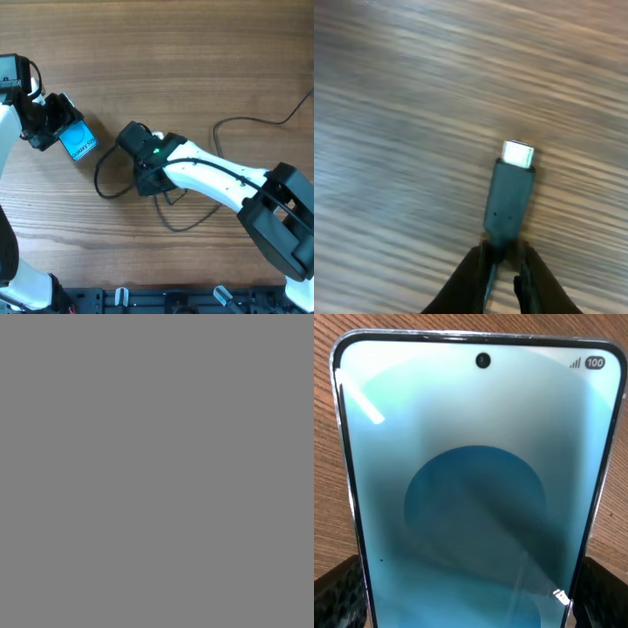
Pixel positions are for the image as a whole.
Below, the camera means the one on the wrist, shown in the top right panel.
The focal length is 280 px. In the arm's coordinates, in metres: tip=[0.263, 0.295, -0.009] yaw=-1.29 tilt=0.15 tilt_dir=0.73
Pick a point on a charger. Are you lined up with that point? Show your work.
Charger: at (508, 200)
Spot straight below the gripper: (503, 259)
Gap right in the picture ≈ 0.002 m
Gap up in the picture ≈ 0.022 m
Picture right, in the arm's axes = (cos(yaw), sin(yaw)) = (cos(-1.29), sin(-1.29)) = (0.277, -0.961)
Picture up, in the arm's axes = (-sin(yaw), cos(yaw)) = (0.961, 0.277)
Move = gap right × picture right + gap up × picture up = 0.002 × (0.277, -0.961) + 0.022 × (0.961, 0.277) = (0.022, 0.004) m
New position = tip + move = (0.263, 0.295) + (0.022, 0.004) = (0.285, 0.299) m
Distance to move = √(0.022² + 0.004²) = 0.022 m
Lined up (within 0.02 m)? 0.022 ≥ 0.02, so no
